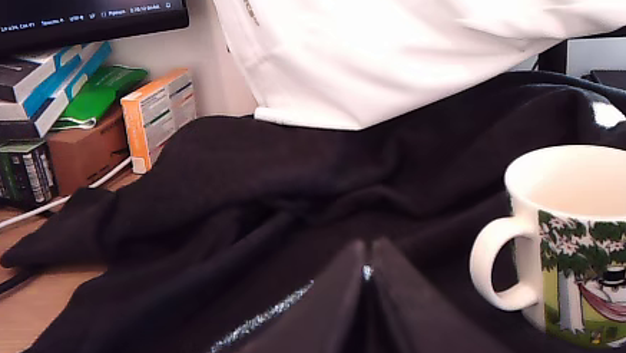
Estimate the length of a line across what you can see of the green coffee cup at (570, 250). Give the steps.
Actual size ≈ 10.5 cm
Opposite edges: (550, 333), (597, 146)
Apparent size = sqrt((597 - 550)^2 + (333 - 146)^2) = 193 px
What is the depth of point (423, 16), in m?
0.47
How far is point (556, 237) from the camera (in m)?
0.31
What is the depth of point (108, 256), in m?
0.44
